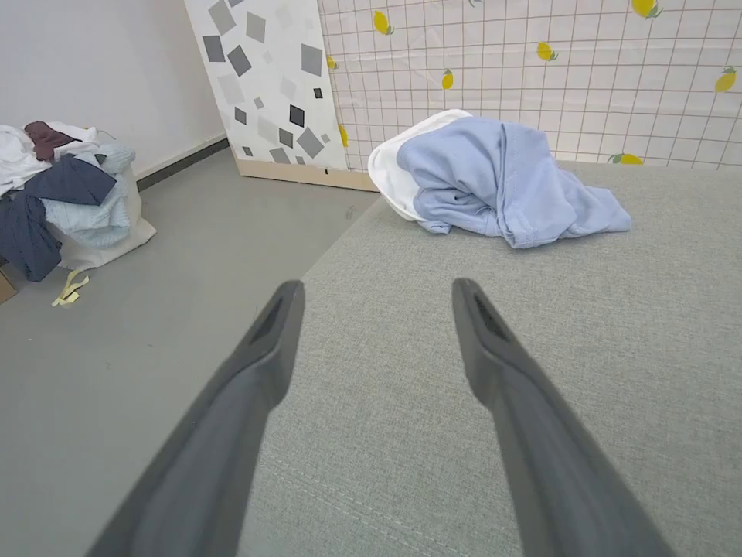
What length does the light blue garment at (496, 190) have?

around 222 millimeters

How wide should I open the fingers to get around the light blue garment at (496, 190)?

around 117 millimeters

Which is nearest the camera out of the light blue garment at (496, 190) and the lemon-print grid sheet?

the light blue garment

